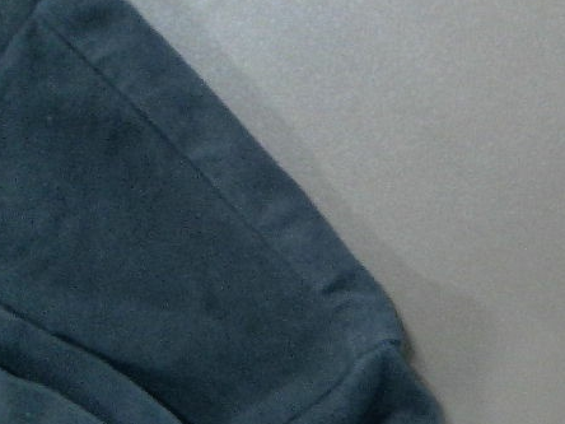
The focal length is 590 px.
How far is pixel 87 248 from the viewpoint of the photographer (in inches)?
6.48

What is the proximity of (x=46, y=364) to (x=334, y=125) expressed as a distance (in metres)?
0.103

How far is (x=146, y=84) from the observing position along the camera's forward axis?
155 mm

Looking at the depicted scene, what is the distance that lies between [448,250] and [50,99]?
0.112m

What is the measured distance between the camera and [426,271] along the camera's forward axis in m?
0.148

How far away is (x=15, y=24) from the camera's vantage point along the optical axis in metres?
0.158

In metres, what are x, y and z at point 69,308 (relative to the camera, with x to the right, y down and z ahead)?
(-0.059, 0.027, 0.166)

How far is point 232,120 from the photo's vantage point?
15.4 centimetres

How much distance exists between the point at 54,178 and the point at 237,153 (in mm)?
53

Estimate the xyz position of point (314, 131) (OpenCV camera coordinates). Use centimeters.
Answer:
(0.8, -2.1, 15.3)

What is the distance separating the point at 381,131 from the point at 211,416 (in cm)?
8.7

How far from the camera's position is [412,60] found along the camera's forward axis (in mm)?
147

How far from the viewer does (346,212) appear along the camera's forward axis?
0.499 feet

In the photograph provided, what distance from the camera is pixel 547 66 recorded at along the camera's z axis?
140mm

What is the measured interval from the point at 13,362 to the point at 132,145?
0.071 m

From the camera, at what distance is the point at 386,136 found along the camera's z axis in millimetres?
149

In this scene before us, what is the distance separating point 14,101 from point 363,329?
0.111m

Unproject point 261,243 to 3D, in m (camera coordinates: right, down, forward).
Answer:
(-0.005, 0.008, 0.153)
